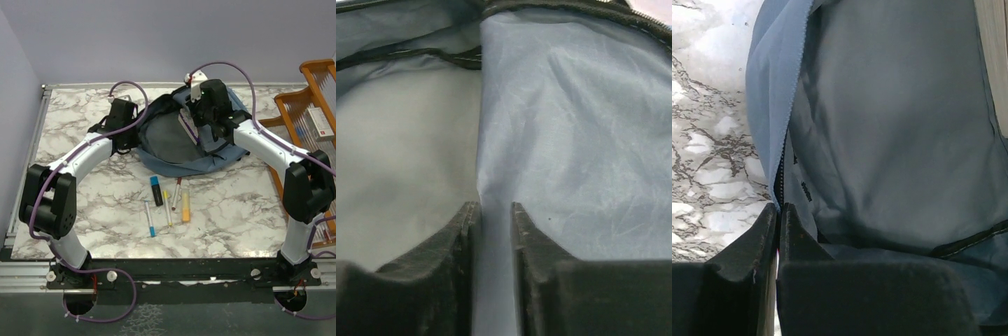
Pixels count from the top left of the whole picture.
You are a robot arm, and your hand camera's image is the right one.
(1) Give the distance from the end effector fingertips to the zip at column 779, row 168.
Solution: Approximately 2.3 cm
